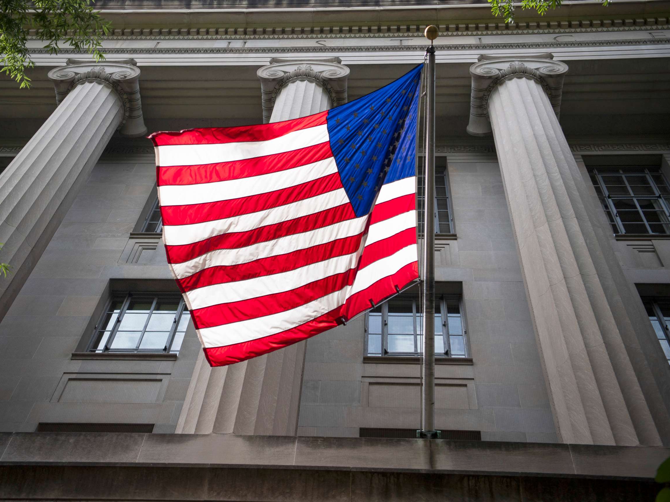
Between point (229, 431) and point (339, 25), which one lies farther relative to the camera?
point (339, 25)

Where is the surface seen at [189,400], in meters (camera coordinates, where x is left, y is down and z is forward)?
(2.26, 2.31, 9.30)

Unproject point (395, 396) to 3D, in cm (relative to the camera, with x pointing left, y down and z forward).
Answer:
(-119, 284, 1185)

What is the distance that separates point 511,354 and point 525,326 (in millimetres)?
875

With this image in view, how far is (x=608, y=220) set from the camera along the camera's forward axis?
1633cm

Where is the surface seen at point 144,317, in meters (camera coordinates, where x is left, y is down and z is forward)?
(4.43, 1.55, 13.97)

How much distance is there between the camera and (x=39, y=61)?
18110 millimetres

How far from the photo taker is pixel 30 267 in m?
12.0

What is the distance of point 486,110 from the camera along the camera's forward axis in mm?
16789

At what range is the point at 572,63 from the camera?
17.2 meters

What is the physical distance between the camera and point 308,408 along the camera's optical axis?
11.7 metres

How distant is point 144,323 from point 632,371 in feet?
32.9

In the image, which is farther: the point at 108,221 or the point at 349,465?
the point at 108,221

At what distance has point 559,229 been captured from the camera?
10994 mm

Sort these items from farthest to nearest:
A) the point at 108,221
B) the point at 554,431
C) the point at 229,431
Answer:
the point at 108,221 > the point at 554,431 > the point at 229,431

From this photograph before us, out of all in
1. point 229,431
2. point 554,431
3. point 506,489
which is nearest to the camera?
point 506,489

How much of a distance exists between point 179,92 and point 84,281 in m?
7.13

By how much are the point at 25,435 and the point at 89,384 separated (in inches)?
172

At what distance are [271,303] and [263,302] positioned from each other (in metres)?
0.10

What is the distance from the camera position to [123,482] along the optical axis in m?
7.31

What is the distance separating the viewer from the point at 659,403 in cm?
818

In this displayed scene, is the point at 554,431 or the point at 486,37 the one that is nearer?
the point at 554,431

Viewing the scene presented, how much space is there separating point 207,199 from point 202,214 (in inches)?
9.8
